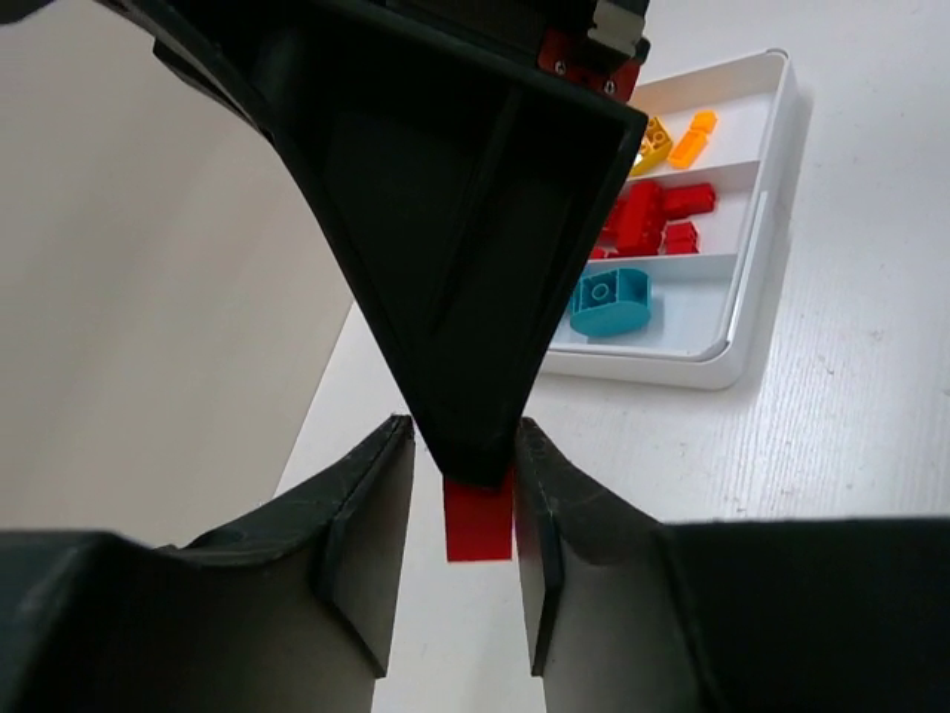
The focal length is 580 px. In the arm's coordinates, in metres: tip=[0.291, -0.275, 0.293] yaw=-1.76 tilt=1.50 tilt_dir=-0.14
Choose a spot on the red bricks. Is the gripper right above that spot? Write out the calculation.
Red bricks: pixel (653, 220)
Where the gripper would land: (753, 605)
Offset right in the picture ≈ 0.007 m (as if seen from straight overhead; perspective puts the point's pixel left of the landing spot)
Offset up in the picture ≈ 0.280 m
Picture right, in the arm's axes = (cos(yaw), sin(yaw)) = (cos(-1.76), sin(-1.76)) = (-0.188, -0.982)
Picture up, in the arm's axes = (-sin(yaw), cos(yaw)) = (0.982, -0.188)
Move = offset right · picture right + offset up · picture up = 0.007 · (-0.188, -0.982) + 0.280 · (0.982, -0.188) = (0.274, -0.060) m
New position = tip + move = (0.291, -0.275) + (0.274, -0.060) = (0.565, -0.335) m
Length of the move = √(0.274² + (-0.060)²) = 0.280 m
Lined up (within 0.02 m)? 0.280 ≥ 0.02, so no
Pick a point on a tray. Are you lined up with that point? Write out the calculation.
Tray: pixel (739, 354)
Where the gripper would land: (753, 605)
Offset right in the picture ≈ 0.035 m (as if seen from straight overhead; perspective puts the point's pixel left of the landing spot)
Offset up in the picture ≈ 0.151 m
Picture right, in the arm's axes = (cos(yaw), sin(yaw)) = (cos(-1.76), sin(-1.76)) = (-0.188, -0.982)
Picture up, in the arm's axes = (-sin(yaw), cos(yaw)) = (0.982, -0.188)
Move = offset right · picture right + offset up · picture up = 0.035 · (-0.188, -0.982) + 0.151 · (0.982, -0.188) = (0.142, -0.063) m
New position = tip + move = (0.291, -0.275) + (0.142, -0.063) = (0.433, -0.338) m
Length of the move = √(0.142² + (-0.063)²) = 0.155 m
Lined up (within 0.02 m)? 0.155 ≥ 0.02, so no
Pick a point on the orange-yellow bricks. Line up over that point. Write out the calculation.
Orange-yellow bricks: pixel (690, 138)
Where the gripper would land: (753, 605)
Offset right in the picture ≈ 0.051 m (as if seen from straight overhead; perspective puts the point's pixel left of the landing spot)
Offset up in the picture ≈ 0.361 m
Picture right, in the arm's axes = (cos(yaw), sin(yaw)) = (cos(-1.76), sin(-1.76)) = (-0.188, -0.982)
Picture up, in the arm's axes = (-sin(yaw), cos(yaw)) = (0.982, -0.188)
Move = offset right · picture right + offset up · picture up = 0.051 · (-0.188, -0.982) + 0.361 · (0.982, -0.188) = (0.345, -0.118) m
New position = tip + move = (0.291, -0.275) + (0.345, -0.118) = (0.636, -0.393) m
Length of the move = √(0.345² + (-0.118)²) = 0.365 m
Lined up before the move (within 0.02 m)? 0.365 ≥ 0.02, so no
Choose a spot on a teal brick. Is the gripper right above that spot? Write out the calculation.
Teal brick: pixel (609, 302)
Where the gripper would land: (753, 605)
Offset right in the picture ≈ -0.036 m
Offset up in the picture ≈ 0.210 m
Picture right, in the arm's axes = (cos(yaw), sin(yaw)) = (cos(-1.76), sin(-1.76)) = (-0.188, -0.982)
Picture up, in the arm's axes = (-sin(yaw), cos(yaw)) = (0.982, -0.188)
Move = offset right · picture right + offset up · picture up = -0.036 · (-0.188, -0.982) + 0.210 · (0.982, -0.188) = (0.213, -0.004) m
New position = tip + move = (0.291, -0.275) + (0.213, -0.004) = (0.504, -0.279) m
Length of the move = √(0.213² + (-0.004)²) = 0.213 m
Lined up (within 0.02 m)? 0.213 ≥ 0.02, so no
